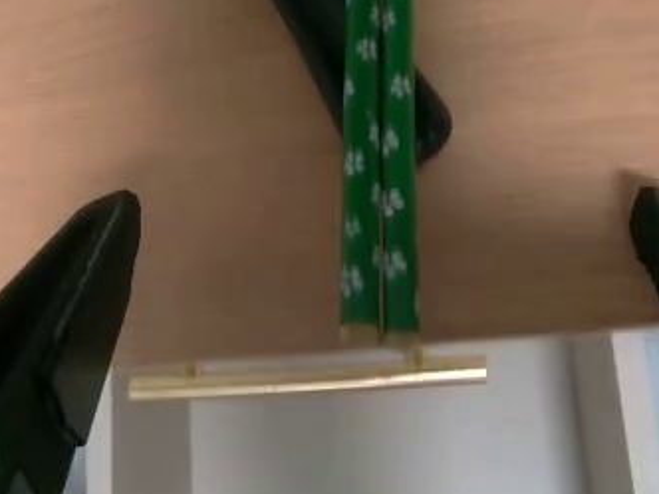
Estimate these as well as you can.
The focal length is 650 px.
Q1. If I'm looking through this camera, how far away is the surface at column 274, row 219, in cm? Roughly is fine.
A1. Approximately 16 cm.

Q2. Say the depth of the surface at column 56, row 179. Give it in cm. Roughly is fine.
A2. Approximately 17 cm.

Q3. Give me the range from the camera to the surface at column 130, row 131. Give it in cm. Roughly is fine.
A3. Approximately 17 cm.

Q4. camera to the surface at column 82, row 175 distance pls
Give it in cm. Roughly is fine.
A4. Approximately 17 cm.

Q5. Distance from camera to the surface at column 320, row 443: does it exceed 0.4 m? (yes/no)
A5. Yes.

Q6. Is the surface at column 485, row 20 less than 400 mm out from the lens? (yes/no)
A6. Yes.

